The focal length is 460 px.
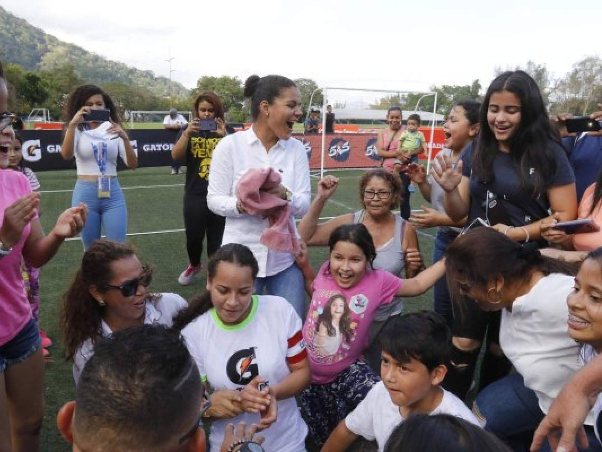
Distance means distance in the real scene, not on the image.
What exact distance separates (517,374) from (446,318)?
99 cm

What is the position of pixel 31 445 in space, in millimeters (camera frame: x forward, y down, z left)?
(2370, 1122, 1378)

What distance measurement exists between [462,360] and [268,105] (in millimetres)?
2088

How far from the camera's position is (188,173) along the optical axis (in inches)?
213

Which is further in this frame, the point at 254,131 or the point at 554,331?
the point at 254,131

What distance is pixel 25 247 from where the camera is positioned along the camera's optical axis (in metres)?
2.37

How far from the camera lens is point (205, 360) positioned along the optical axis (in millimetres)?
2363

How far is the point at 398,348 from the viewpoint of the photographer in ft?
6.78

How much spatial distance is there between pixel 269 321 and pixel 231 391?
0.44m

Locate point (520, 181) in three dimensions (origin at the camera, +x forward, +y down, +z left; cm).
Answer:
(273, -26, -130)

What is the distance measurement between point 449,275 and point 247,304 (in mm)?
1055

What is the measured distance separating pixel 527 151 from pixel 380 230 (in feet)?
3.91

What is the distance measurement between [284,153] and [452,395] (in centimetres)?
190

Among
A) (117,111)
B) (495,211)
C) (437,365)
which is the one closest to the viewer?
(437,365)

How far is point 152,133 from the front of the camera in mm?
15044

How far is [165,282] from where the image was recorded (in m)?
5.87

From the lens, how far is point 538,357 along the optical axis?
2.14 meters

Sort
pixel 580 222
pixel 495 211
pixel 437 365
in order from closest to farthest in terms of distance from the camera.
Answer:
pixel 437 365
pixel 580 222
pixel 495 211

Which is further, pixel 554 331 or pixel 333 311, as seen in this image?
pixel 333 311

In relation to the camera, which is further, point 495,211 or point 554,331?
point 495,211

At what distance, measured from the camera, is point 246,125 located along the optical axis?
1778cm

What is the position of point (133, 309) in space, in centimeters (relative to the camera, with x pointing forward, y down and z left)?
(259, 47, 93)

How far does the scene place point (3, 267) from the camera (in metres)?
2.10
